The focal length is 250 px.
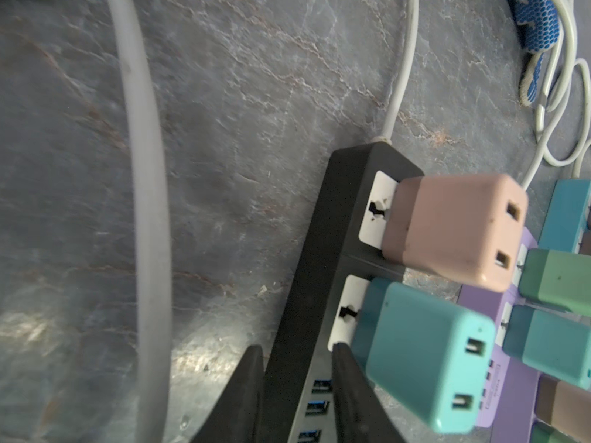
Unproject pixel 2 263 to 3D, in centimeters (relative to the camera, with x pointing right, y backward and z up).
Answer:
(-9.7, -8.2, -1.3)

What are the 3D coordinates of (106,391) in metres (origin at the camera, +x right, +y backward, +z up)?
(-0.076, -0.100, -0.064)

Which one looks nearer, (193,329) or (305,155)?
(193,329)

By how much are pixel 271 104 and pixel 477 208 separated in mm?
100

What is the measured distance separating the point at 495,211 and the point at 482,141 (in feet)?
0.608

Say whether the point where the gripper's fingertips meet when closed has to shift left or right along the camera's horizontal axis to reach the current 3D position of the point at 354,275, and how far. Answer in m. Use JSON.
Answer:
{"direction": "right", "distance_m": 0.030}

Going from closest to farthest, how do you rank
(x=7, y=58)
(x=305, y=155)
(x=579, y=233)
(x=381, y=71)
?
(x=7, y=58) < (x=305, y=155) < (x=381, y=71) < (x=579, y=233)

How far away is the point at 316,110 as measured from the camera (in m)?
0.138

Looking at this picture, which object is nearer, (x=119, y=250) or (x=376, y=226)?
(x=119, y=250)

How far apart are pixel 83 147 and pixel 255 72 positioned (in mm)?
77

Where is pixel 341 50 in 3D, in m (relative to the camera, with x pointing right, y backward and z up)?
(0.027, -0.143, 0.093)

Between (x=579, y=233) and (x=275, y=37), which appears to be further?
(x=579, y=233)

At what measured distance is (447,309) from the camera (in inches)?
3.60

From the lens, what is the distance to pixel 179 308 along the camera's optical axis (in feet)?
0.364

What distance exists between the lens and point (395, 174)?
12.9 centimetres

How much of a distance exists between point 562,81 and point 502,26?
0.136 meters

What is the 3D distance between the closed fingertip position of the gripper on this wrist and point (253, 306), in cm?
4.1

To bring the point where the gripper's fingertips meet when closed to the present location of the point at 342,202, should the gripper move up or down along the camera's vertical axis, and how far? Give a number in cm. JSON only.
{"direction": "up", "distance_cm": 5.9}

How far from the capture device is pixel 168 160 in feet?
0.341

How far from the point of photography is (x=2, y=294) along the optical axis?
0.271ft

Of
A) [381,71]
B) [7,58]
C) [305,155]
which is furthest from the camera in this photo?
[381,71]

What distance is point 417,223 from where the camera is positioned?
114 millimetres

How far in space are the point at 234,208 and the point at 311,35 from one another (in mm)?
96

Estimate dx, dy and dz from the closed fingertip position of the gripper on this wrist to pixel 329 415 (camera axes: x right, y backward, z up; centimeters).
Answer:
(1.8, -2.6, -3.7)

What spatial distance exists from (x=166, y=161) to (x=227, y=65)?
1.96 inches

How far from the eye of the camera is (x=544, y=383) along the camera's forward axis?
0.881ft

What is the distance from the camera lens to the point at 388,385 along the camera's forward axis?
0.100 metres
